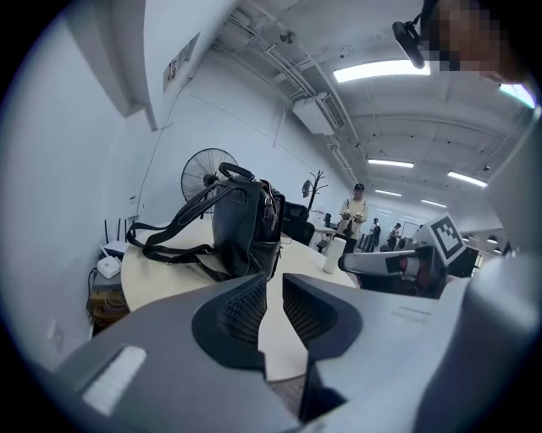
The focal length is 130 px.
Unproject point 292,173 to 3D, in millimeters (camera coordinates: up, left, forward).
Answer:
(852, -429, 2663)

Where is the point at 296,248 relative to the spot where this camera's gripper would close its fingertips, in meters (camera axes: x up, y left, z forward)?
(-0.181, -0.153, 0.714)

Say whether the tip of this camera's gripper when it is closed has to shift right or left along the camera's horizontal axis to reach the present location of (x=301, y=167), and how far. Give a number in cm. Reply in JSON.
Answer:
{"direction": "right", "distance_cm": 66.7}

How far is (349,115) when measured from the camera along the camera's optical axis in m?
2.190

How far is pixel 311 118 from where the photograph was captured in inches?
82.74

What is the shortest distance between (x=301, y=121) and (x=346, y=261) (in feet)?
9.634

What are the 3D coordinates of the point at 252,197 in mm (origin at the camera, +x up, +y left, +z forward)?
(39, 50, 313)

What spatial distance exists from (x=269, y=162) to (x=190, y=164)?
55.05 inches

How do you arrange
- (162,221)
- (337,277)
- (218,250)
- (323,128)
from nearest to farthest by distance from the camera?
(218,250), (337,277), (162,221), (323,128)

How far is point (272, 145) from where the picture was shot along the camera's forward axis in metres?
2.159

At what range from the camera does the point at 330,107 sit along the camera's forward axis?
1.744m

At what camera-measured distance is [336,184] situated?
14.151 feet

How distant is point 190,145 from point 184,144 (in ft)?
0.283

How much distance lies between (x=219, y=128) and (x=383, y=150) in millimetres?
4352

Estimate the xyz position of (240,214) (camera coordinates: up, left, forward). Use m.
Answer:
(-0.003, 0.088, 0.336)

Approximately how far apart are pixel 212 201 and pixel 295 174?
2.682 m

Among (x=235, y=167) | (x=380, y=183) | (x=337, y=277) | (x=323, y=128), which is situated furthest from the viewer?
(x=380, y=183)

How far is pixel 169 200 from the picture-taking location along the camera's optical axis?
133.1 centimetres

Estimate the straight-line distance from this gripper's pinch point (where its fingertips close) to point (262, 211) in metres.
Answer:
0.216

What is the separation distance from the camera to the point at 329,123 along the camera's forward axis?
2084 mm

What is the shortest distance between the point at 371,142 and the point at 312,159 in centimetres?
199.5

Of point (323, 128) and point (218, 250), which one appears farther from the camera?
point (323, 128)

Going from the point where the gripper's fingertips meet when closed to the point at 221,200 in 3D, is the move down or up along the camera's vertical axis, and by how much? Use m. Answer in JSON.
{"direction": "up", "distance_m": 0.093}

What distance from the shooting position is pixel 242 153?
1845 millimetres

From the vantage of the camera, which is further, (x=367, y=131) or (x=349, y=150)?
(x=349, y=150)

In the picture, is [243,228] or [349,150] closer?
[243,228]

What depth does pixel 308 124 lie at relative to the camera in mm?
2300
